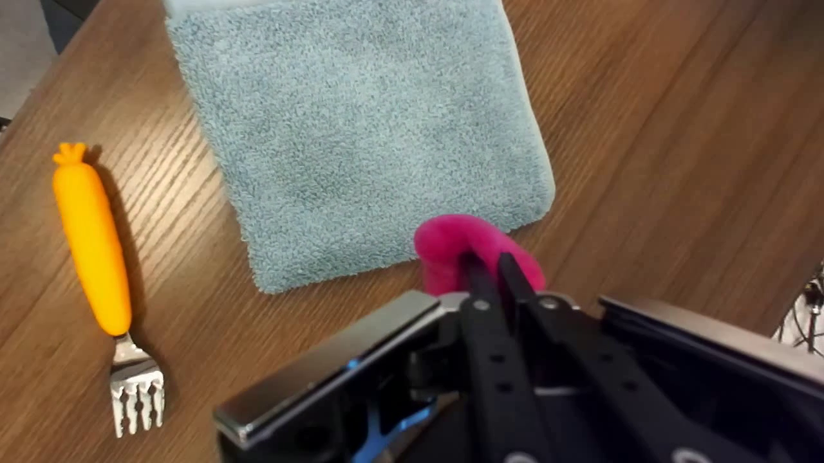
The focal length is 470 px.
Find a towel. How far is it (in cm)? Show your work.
Pixel: (367, 141)
Opposite edges: (213, 151), (519, 62)
Apparent size = sqrt((519 - 213)^2 + (151 - 62)^2) = 319 px
Physical size ≈ 16.6 cm
Distance from the camera = focal length * physical size / apparent size = 470 * 16.6 / 319 = 24.5 cm
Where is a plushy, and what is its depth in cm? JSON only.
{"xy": [447, 241], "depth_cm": 18.3}
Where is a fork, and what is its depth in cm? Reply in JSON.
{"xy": [90, 244], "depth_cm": 23.7}
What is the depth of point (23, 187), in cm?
24.2
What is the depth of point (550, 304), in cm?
12.7
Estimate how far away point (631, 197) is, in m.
0.293
